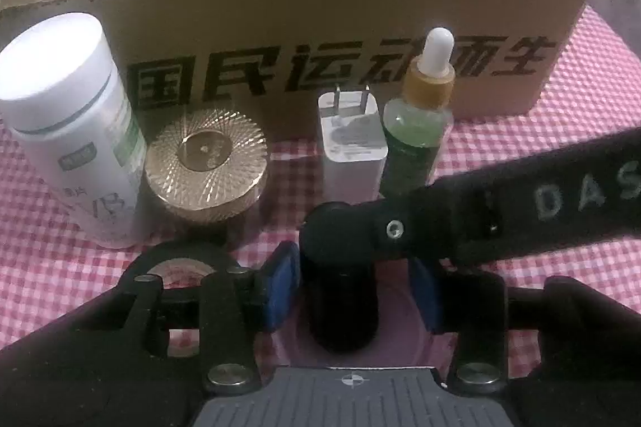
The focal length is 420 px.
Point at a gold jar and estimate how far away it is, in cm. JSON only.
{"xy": [208, 166], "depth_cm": 16.8}
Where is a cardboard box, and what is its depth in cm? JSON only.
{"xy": [297, 9], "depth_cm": 16.7}
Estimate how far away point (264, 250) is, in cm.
19.2
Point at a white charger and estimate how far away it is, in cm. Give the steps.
Position in the image: (353, 144)
Edges: (321, 147), (385, 142)
Size in pixels = √((385 − 321)² + (147 − 142)²) = 64 px
Physical size ≈ 2.7 cm
Depth = focal length × physical size / size in pixels = 420 × 2.7 / 64 = 17.7 cm
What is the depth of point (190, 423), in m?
0.048
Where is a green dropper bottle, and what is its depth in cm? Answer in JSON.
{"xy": [421, 133], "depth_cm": 17.7}
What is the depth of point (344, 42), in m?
0.188
